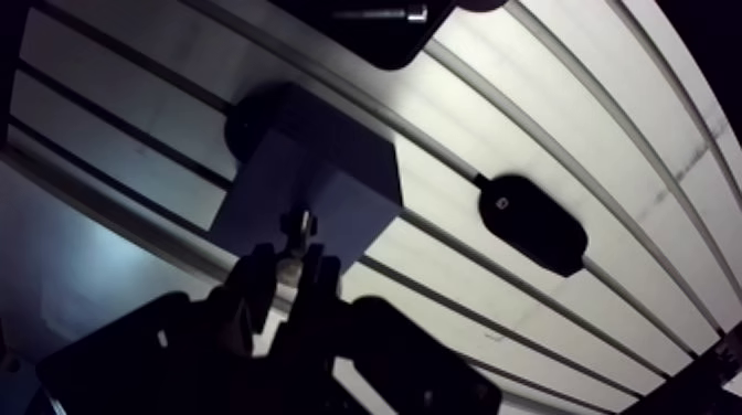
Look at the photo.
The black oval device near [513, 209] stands 0.03 metres high.
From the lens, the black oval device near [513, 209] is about 0.27 metres away.
